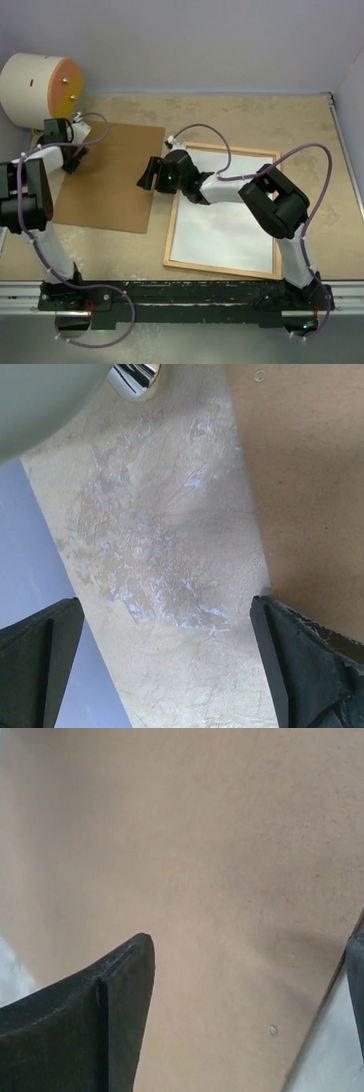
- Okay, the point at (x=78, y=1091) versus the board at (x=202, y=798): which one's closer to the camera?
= point at (x=78, y=1091)
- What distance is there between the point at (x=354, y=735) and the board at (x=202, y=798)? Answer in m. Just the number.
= 0.074
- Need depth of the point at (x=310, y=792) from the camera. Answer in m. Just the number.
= 0.150
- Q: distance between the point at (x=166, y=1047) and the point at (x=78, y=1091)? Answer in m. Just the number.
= 0.152
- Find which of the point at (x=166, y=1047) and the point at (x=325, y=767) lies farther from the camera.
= point at (x=166, y=1047)
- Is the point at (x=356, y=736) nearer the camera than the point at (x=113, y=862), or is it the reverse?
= point at (x=356, y=736)
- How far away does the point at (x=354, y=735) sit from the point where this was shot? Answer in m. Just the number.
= 0.135
